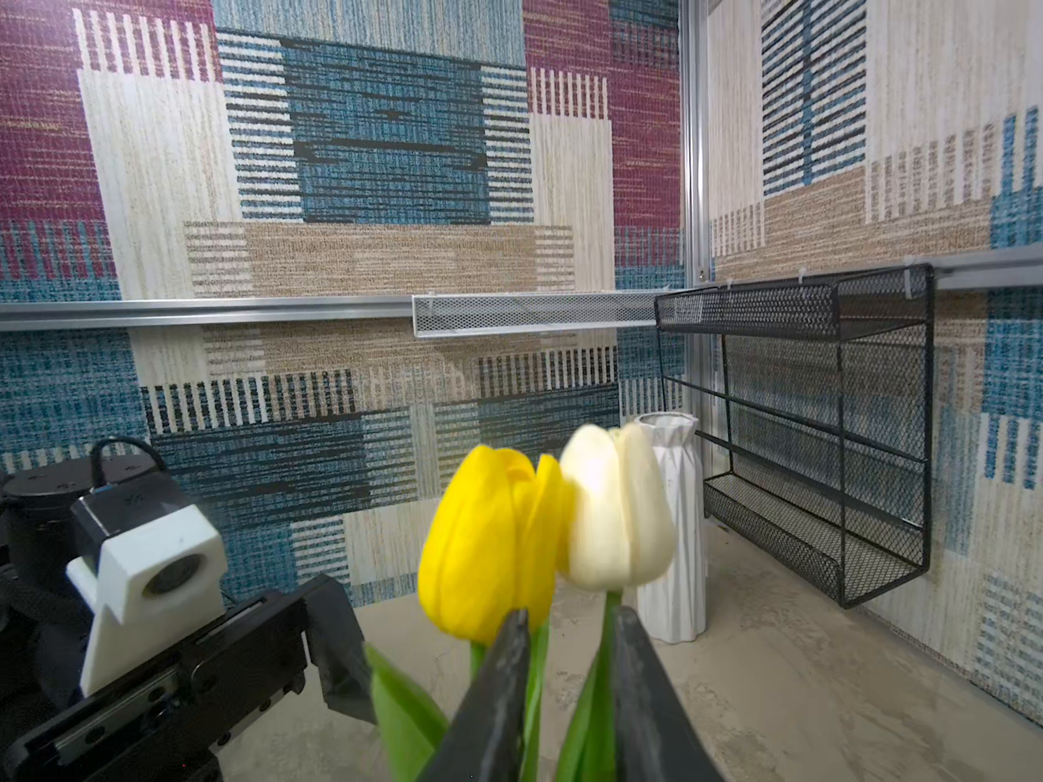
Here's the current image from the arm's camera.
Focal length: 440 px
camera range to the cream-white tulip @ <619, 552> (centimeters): 10.1
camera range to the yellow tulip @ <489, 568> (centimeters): 9.4
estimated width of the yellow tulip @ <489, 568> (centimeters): 2.9
